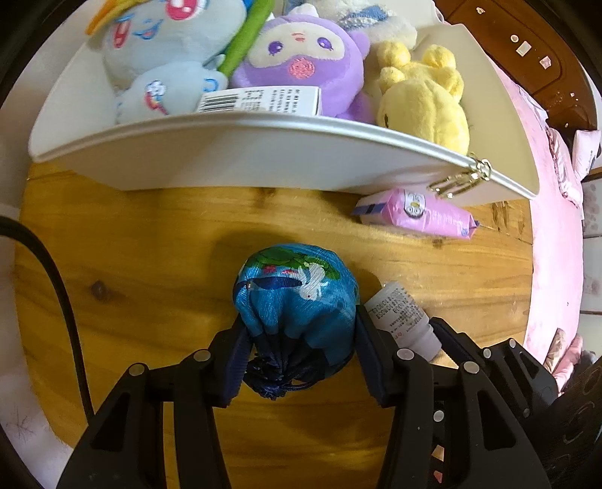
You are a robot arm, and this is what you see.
does point (295, 388) exceed 53 millimeters in distance from the camera
(yes/no) Yes.
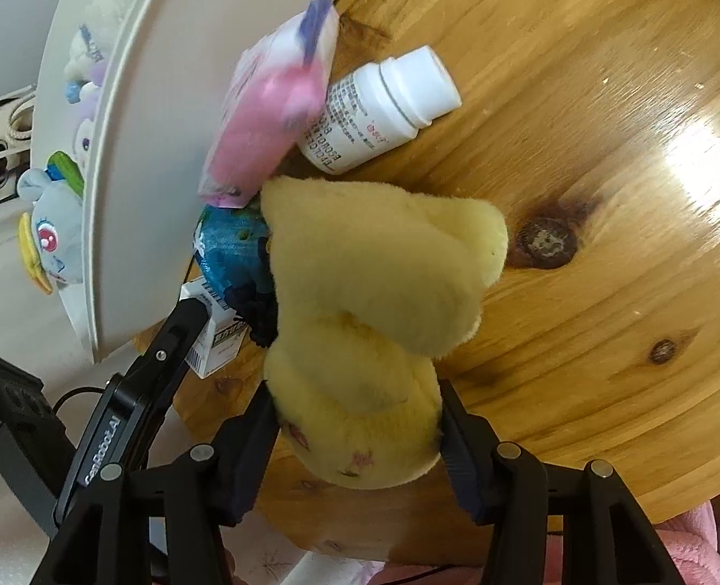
does point (144, 167) exceed 90 millimeters in distance from the camera
(yes/no) Yes.
